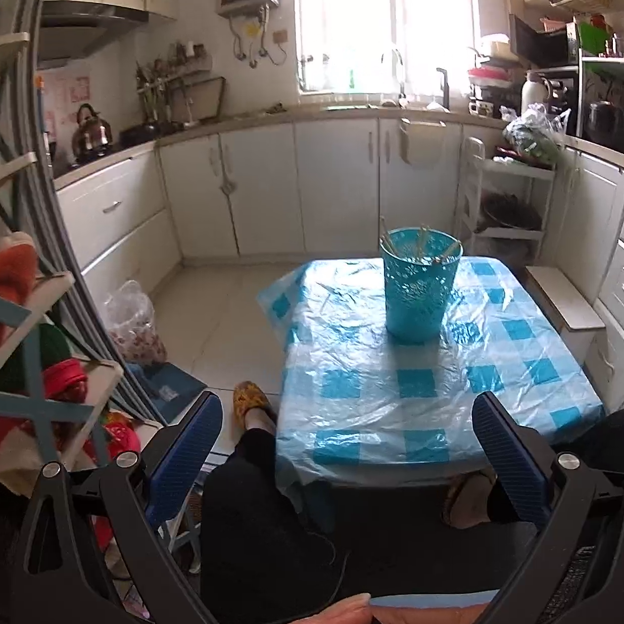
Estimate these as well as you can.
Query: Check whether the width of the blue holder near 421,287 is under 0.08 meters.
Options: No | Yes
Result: No
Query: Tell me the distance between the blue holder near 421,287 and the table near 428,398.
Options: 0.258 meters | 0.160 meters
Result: 0.160 meters
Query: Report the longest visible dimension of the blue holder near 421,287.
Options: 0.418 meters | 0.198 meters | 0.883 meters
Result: 0.198 meters
